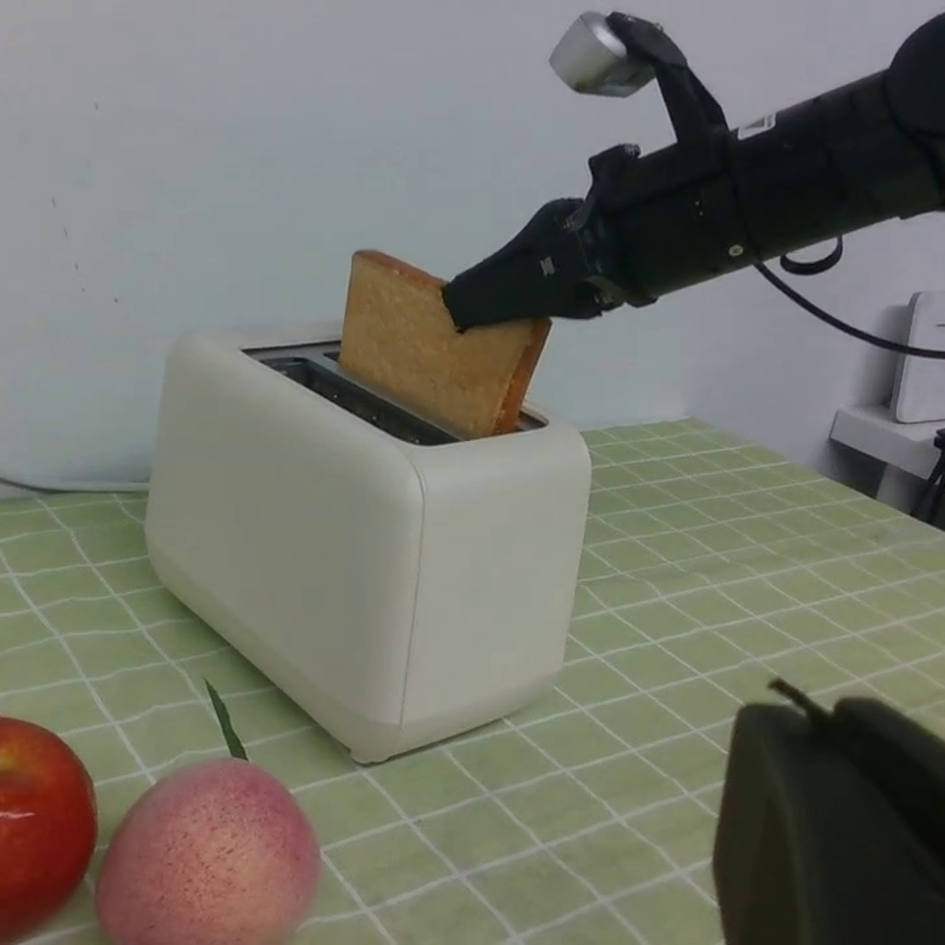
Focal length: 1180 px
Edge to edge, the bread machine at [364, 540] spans 17.0 cm.
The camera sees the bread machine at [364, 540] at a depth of 52.2 cm.
